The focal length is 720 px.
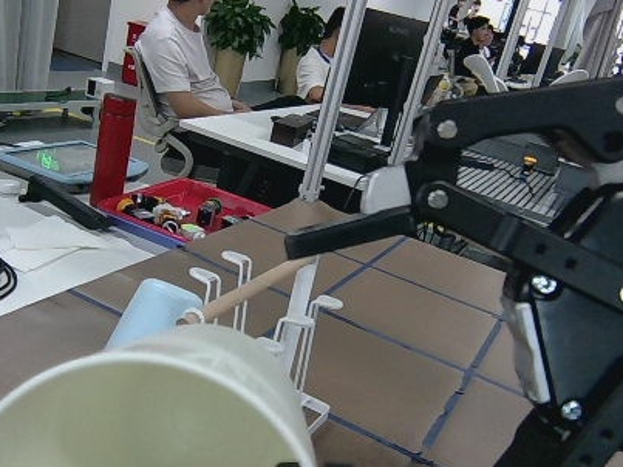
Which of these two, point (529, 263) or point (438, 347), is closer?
point (529, 263)

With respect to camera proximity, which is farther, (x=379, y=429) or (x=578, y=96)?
(x=379, y=429)

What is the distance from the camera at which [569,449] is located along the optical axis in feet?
0.67

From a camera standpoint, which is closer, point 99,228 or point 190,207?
point 99,228

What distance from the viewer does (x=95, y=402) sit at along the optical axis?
0.20 m

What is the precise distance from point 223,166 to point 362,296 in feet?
4.16

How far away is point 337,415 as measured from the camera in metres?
0.78

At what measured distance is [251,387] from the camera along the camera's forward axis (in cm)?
15.2

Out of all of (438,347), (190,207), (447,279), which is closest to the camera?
(438,347)

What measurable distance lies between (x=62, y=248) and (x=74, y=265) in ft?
0.21

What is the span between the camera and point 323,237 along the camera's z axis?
7.85 inches

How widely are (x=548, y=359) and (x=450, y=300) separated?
0.98 m

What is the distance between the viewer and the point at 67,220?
1.28 m

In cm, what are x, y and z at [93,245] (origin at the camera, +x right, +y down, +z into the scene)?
(-37.8, 2.0, 122.3)

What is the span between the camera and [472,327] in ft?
3.62

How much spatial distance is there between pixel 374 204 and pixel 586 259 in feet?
0.19

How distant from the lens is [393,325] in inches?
40.67

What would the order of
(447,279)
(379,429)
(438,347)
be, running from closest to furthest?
(379,429), (438,347), (447,279)

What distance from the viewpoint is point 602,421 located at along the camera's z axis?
0.20 metres

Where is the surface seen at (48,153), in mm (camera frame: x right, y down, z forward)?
(-570, -173, 1532)

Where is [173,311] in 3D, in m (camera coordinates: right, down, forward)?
(-0.115, 0.066, 0.595)

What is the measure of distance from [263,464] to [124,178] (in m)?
1.26

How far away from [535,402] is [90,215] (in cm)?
116.5
